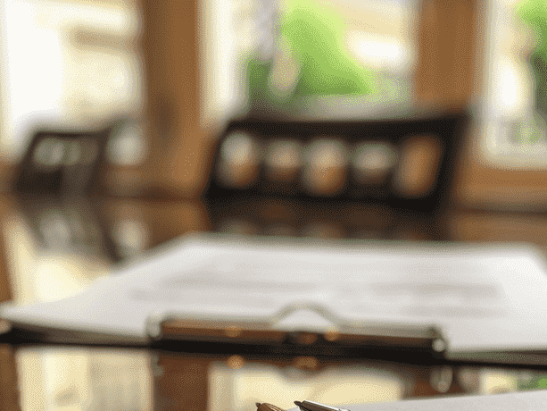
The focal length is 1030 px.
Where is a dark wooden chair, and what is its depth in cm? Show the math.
Position in the image: (333, 171)
Edges: (208, 182), (456, 161)
Apparent size = sqrt((456 - 208)**2 + (182 - 161)**2) = 249 px
Actual size ~ 43.0 cm
Depth = focal length * actual size / apparent size = 1030 * 43.0 / 249 = 177.9 cm
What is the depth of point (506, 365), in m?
0.630
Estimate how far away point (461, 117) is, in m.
1.680
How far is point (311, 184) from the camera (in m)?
1.819
